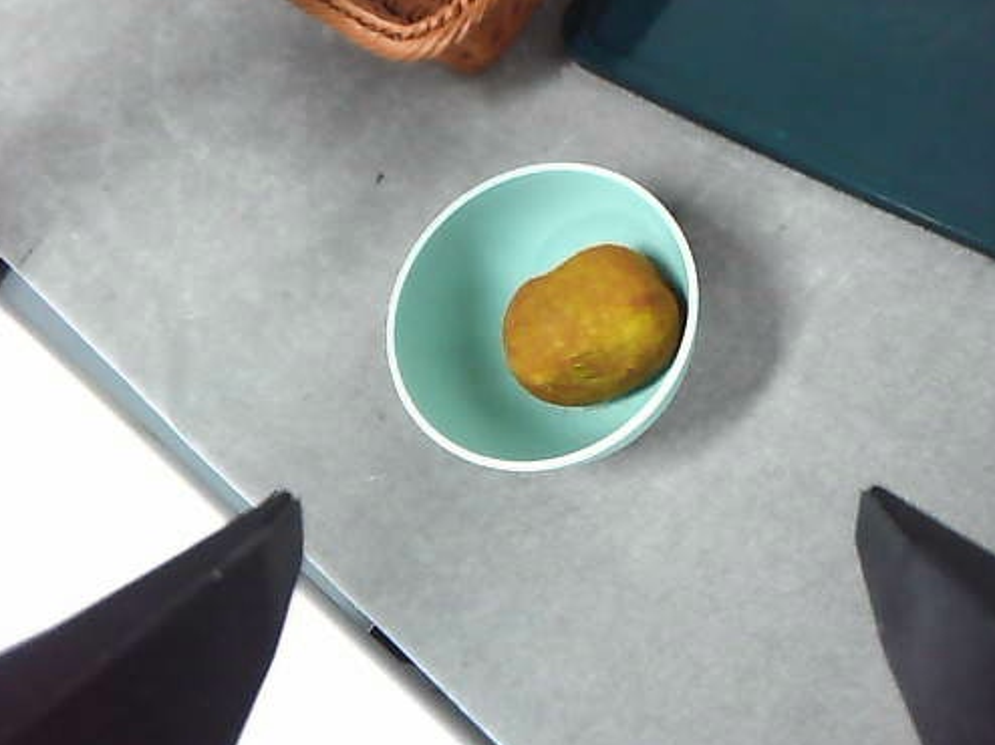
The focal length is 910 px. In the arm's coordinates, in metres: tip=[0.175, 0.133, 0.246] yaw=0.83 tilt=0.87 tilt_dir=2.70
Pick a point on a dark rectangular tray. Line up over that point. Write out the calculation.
Dark rectangular tray: at (927, 45)
Spot straight below the gripper: (792, 653)
Gap right in the image ≈ 0.078 m
Gap up in the image ≈ 0.233 m
Image right, in the arm's axes = (cos(yaw), sin(yaw)) = (cos(0.83), sin(0.83)) = (0.675, 0.738)
Image up, in the arm's axes = (-sin(yaw), cos(yaw)) = (-0.738, 0.675)
Move = gap right · image right + gap up · image up = 0.078 · (0.675, 0.738) + 0.233 · (-0.738, 0.675) = (-0.119, 0.215) m
New position = tip + move = (0.175, 0.133) + (-0.119, 0.215) = (0.056, 0.348) m
Length of the move = √((-0.119)² + 0.215²) = 0.246 m
Already lined up (within 0.02 m)? 0.246 ≥ 0.02, so no
